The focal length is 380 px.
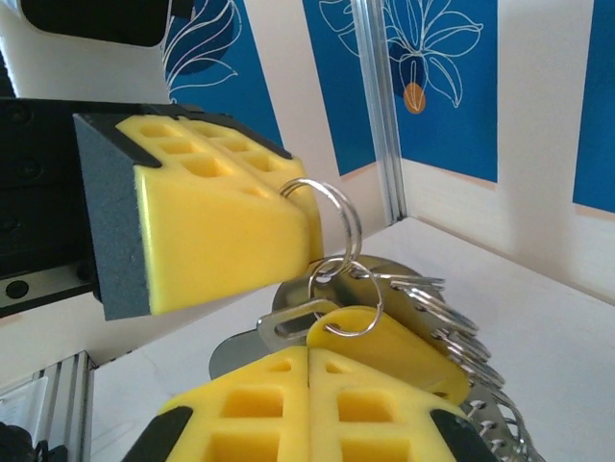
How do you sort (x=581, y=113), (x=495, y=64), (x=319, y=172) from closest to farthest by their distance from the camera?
1. (x=581, y=113)
2. (x=495, y=64)
3. (x=319, y=172)

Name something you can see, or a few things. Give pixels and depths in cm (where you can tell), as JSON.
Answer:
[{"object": "thin wire ring", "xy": [338, 203]}, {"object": "keyring", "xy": [423, 290]}, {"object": "key", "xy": [404, 361], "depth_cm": 9.7}]

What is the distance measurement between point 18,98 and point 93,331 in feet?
2.334

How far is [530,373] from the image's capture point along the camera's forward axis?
1.496 feet

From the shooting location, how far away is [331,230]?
0.861 meters

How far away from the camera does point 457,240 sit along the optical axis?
2.422 feet

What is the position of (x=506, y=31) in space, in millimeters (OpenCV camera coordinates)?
(278, -275, 516)

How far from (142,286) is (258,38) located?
26.51 inches

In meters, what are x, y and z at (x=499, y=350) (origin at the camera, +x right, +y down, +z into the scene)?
(0.256, 0.158, 0.495)

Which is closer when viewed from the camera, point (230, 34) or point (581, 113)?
point (581, 113)

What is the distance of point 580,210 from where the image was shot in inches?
20.52

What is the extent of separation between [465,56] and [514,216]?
27.1cm

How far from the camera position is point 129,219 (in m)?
0.085

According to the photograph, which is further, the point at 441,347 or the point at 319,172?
the point at 319,172

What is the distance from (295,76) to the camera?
2.335 feet

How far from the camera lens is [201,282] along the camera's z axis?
8.4 cm

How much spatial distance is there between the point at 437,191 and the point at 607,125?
341 millimetres

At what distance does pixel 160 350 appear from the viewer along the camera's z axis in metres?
0.656
